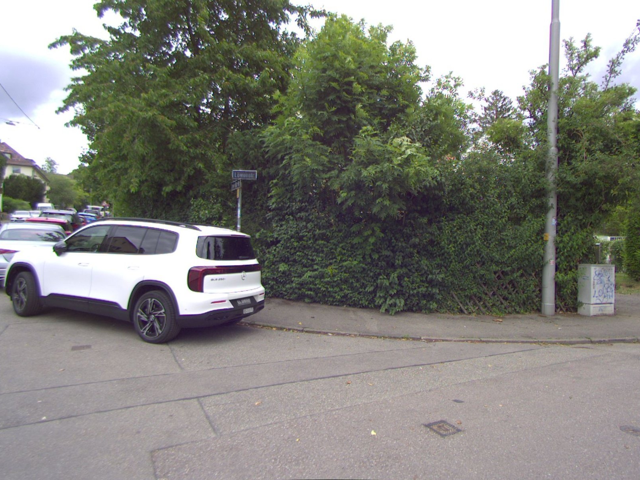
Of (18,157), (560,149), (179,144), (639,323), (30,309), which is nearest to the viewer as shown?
(30,309)

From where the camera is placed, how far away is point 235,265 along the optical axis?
5935 mm

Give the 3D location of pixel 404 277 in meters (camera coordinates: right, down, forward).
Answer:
(1.78, 0.77, 8.26)

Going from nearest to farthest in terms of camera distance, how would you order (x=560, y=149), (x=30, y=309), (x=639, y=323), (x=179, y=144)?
(x=30, y=309) < (x=639, y=323) < (x=560, y=149) < (x=179, y=144)

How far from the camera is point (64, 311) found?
663cm

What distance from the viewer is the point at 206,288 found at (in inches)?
212

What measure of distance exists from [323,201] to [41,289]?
5302 millimetres

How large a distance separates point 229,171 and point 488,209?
5817mm

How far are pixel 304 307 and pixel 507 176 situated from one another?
4981 millimetres

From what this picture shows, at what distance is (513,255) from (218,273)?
6.16m

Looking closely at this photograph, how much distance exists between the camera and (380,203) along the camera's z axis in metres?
7.55

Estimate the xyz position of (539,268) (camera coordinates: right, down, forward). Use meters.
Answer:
(4.85, 0.61, 8.50)

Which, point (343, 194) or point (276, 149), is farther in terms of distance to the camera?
point (276, 149)

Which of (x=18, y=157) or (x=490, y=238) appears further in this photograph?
(x=18, y=157)

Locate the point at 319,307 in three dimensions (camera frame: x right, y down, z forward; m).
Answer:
(-0.01, 1.29, 7.92)

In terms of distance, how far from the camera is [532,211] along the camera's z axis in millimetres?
8493

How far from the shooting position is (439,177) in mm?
7819

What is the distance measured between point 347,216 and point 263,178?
7.72ft

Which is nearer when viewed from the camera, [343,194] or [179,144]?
[343,194]

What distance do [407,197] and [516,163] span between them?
2.48 meters

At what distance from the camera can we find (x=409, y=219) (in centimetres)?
851

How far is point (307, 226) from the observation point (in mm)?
8574

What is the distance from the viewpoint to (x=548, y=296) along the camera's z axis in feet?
27.5
